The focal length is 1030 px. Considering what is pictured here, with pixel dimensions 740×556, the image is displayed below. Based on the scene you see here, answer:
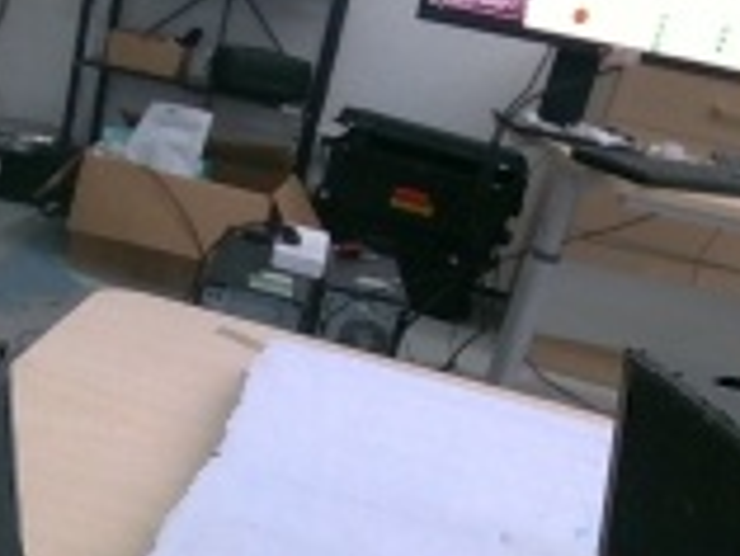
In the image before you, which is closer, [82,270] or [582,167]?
[582,167]

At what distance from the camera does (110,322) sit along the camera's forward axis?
488mm

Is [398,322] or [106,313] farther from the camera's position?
[398,322]

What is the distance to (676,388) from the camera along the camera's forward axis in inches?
3.89

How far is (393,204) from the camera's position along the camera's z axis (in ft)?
9.697

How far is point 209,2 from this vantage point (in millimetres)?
3293

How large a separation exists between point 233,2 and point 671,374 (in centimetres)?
333.7

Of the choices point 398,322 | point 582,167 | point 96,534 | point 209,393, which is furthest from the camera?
point 398,322

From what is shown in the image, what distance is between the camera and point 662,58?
1.837m

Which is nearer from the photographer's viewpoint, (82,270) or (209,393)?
(209,393)

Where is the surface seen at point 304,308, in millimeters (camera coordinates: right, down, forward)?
(-107, 49, 1591)

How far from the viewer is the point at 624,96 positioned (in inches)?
103.35

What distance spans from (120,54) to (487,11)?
1614 mm

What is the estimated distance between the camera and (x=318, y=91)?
3.086 m

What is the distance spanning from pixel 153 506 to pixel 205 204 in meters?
2.288

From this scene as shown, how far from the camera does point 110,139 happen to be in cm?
277.2

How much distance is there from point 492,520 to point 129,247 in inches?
93.94

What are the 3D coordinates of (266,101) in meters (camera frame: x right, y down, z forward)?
(-0.318, -0.518, 3.070)

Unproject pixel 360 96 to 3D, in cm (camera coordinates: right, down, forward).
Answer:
(-4.4, -55.1, 323.6)

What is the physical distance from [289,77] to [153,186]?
26.67 inches

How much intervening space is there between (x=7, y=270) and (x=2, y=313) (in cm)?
30.9

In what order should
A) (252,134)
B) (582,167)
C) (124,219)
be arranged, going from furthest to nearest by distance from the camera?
(252,134)
(124,219)
(582,167)

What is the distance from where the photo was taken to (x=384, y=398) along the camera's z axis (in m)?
0.431
